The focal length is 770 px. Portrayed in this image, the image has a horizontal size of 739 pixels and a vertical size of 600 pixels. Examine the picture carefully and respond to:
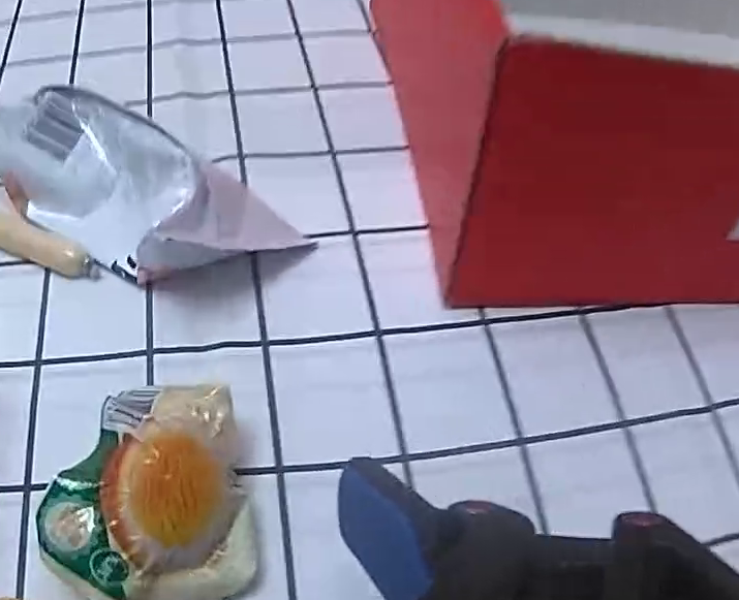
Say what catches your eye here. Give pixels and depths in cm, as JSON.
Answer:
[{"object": "sausage stick", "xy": [12, 234], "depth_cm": 26.6}, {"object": "silver pouch", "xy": [116, 178], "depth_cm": 27.6}, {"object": "red box", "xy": [695, 147], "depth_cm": 21.8}]

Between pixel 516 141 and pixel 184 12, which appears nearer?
pixel 516 141

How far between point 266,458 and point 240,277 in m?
0.074

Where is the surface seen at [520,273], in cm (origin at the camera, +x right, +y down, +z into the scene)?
(5.2, -0.9, 26.2)

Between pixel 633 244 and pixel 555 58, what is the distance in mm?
85

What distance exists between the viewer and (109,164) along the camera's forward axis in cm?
27.7

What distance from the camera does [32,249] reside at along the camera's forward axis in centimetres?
26.4

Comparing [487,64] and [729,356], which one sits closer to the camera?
[487,64]

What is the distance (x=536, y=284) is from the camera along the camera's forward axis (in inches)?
10.50

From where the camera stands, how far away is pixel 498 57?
0.194m

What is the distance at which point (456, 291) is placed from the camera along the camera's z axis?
0.267 metres

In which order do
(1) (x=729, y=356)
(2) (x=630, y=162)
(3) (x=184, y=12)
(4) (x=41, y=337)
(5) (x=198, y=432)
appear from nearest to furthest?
(5) (x=198, y=432)
(2) (x=630, y=162)
(4) (x=41, y=337)
(1) (x=729, y=356)
(3) (x=184, y=12)

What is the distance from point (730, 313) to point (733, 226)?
5.0cm

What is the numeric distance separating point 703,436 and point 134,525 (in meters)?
0.189

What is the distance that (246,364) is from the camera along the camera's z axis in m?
0.249

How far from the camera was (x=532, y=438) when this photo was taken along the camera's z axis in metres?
0.243

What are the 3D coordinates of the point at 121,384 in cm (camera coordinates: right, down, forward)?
(-8.0, 2.8, 23.9)

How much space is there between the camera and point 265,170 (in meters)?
0.310
